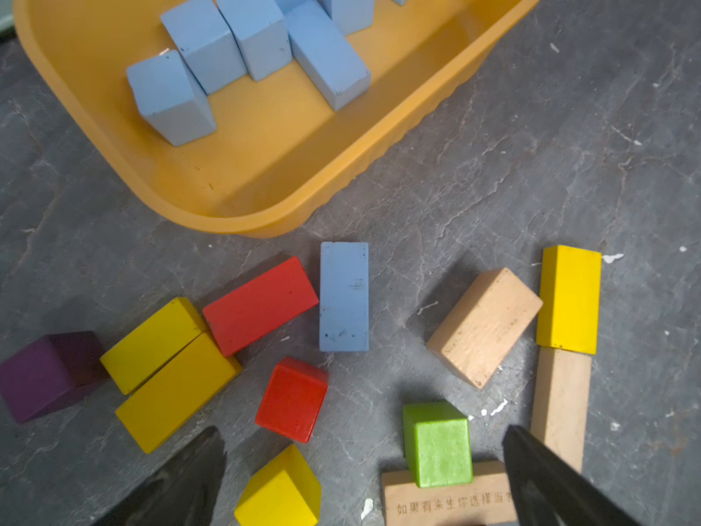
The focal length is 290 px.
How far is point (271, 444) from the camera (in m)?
0.17
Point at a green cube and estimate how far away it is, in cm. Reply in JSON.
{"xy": [436, 430], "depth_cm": 15.2}
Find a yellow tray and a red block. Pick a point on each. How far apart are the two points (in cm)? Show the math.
Yellow tray: pixel (246, 181), depth ≈ 18.7 cm
Red block: pixel (278, 294), depth ≈ 16.9 cm
Gap across the image ≈ 7.0 cm
Depth gap = 18.7 − 16.9 = 1.8 cm
Total distance = √(gap across the image² + depth gap²) = √(7.0² + 1.8²) = 7.2 cm
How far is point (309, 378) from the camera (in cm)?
15.2
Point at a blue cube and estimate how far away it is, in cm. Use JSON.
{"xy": [170, 97], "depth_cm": 15.9}
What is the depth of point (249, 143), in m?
0.19
